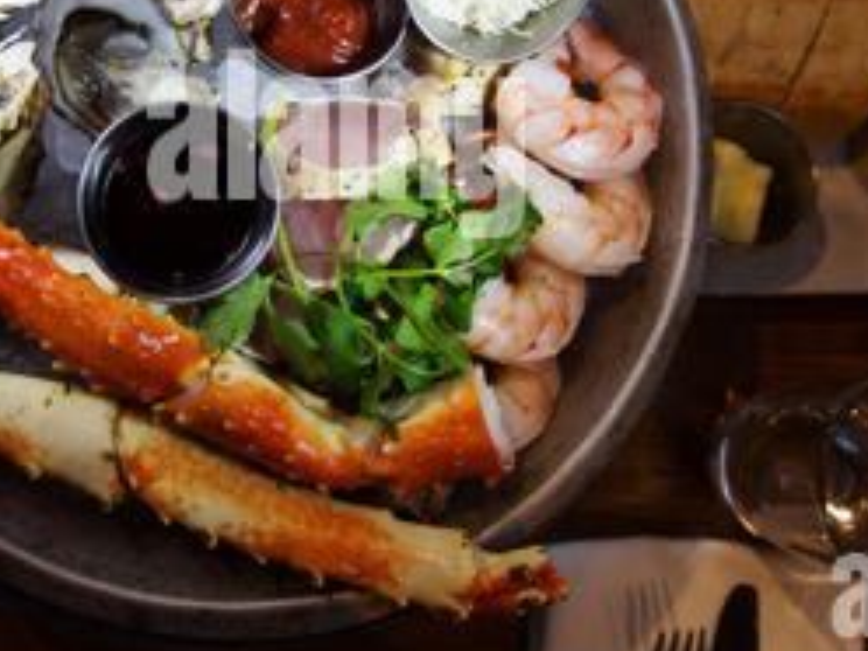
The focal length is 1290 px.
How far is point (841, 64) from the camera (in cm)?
48.8
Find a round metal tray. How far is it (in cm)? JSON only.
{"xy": [127, 537], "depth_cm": 45.8}
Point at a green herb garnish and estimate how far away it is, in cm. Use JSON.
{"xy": [383, 299], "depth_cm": 46.2}
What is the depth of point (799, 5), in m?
0.483
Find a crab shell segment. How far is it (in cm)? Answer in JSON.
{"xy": [222, 491], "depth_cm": 44.3}
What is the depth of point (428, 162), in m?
0.465
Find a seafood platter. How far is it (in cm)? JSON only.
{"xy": [278, 57], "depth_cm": 46.1}
